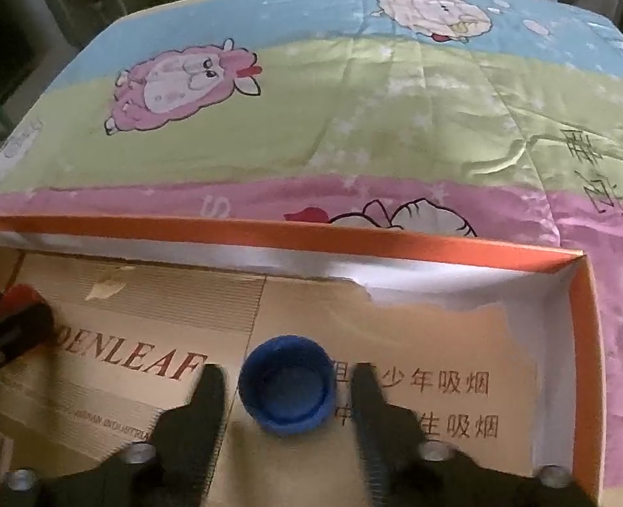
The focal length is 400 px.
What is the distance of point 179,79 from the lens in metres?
0.253

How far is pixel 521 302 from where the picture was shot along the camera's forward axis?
0.412ft

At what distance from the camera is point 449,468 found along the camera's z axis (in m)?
0.071

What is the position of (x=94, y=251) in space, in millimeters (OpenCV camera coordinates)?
(-99, -2, 167)

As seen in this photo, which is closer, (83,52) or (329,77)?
(329,77)

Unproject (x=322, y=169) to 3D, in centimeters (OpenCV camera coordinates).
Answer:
(0.5, -3.9, 18.5)

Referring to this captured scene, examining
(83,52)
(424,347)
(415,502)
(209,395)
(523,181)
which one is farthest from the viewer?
(83,52)

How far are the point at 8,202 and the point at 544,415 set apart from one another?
12.32 inches

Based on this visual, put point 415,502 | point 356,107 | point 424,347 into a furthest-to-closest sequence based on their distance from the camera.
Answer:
point 356,107 > point 424,347 > point 415,502

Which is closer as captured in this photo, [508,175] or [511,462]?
[511,462]

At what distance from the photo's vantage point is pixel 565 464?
90 millimetres

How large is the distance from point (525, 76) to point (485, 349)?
184mm

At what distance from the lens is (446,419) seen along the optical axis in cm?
11.6

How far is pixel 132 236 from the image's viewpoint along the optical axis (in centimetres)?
15.1

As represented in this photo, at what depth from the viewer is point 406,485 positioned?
7.2 cm

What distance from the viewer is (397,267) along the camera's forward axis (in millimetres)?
131

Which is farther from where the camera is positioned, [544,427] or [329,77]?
[329,77]

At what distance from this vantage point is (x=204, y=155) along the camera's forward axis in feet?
0.669

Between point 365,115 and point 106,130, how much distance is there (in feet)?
0.551

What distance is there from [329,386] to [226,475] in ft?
0.148

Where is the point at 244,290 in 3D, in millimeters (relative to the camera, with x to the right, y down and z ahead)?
(-25, 14, 152)

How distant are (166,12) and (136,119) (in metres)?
0.197

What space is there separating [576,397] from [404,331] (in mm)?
63
